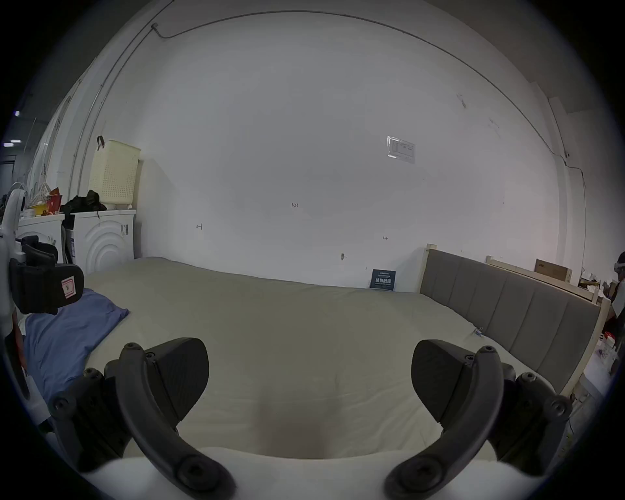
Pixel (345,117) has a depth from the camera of 102.4 centimeters.
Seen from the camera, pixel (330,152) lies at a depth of 106.2 centimeters.
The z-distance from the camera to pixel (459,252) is 117.6 centimeters.
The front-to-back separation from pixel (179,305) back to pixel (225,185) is 48.6 centimeters.
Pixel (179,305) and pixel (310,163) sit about 103.0 centimeters from each other.
